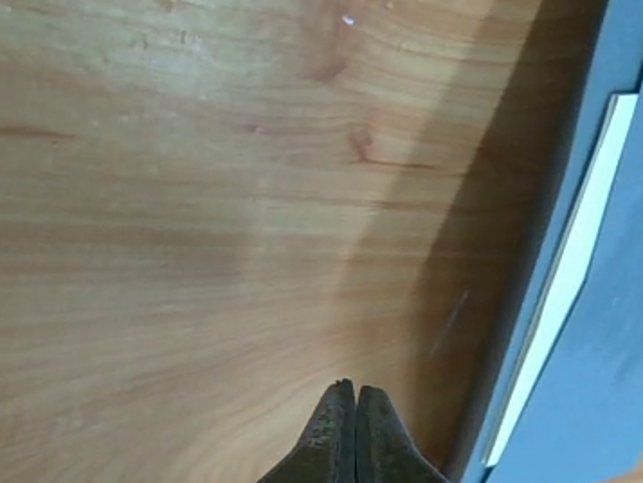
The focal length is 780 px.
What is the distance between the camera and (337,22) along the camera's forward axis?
0.147 metres

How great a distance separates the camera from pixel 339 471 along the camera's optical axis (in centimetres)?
9.9

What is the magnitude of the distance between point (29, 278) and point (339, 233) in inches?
2.55

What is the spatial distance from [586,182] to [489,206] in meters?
0.030

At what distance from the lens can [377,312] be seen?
0.633 feet

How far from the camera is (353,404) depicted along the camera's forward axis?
0.429 ft

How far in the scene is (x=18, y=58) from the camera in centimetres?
12.5

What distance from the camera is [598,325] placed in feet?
0.791

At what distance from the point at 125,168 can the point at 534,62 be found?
0.303 ft

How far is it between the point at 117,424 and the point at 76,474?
0.052 feet

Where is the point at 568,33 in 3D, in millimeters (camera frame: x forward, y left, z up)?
(175, -55, 46)

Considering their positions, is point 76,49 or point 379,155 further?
point 379,155

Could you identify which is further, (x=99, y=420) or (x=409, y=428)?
(x=409, y=428)

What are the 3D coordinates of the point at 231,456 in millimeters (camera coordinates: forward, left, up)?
(196, 23, -55)

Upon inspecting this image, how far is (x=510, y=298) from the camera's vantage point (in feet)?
0.706

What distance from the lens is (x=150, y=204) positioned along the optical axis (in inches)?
5.86

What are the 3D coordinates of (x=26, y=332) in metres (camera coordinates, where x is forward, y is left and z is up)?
(0.150, 0.056, -0.018)

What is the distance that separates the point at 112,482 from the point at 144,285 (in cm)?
5.5

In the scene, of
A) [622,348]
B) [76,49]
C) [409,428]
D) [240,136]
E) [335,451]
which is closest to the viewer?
[335,451]

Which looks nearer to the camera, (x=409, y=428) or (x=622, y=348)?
(x=409, y=428)

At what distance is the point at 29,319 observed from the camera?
0.489ft

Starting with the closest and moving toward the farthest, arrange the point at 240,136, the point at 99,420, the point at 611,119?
the point at 240,136 < the point at 99,420 < the point at 611,119
